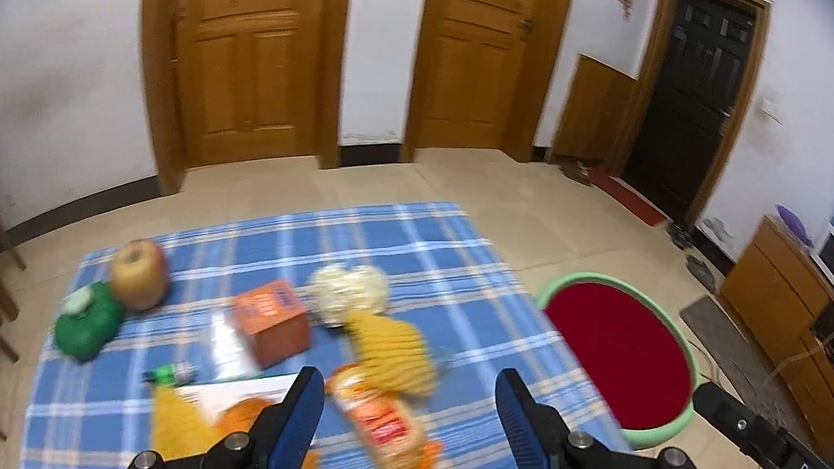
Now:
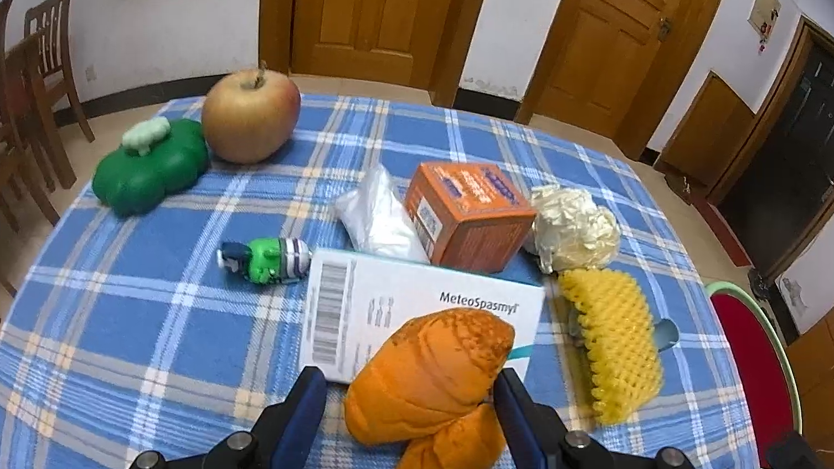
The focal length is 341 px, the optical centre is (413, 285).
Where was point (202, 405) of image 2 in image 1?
hidden
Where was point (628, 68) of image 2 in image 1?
[499, 77]
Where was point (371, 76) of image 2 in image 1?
[259, 154]
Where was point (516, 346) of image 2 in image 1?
hidden
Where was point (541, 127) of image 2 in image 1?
[426, 160]
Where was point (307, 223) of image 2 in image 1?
[189, 346]
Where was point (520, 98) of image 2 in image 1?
[400, 139]
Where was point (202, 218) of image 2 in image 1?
[127, 355]
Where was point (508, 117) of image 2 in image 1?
[392, 160]
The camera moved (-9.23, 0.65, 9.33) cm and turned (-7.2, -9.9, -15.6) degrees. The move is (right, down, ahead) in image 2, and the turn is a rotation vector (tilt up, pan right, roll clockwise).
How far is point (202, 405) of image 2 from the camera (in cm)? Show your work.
Same point in image 1: hidden, so can't triangulate
Depth ~ 11.3 cm
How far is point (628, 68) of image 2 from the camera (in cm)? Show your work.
Same point in image 1: (499, 77)
Lens distortion: too large to triangulate
Depth ~ 145.7 cm
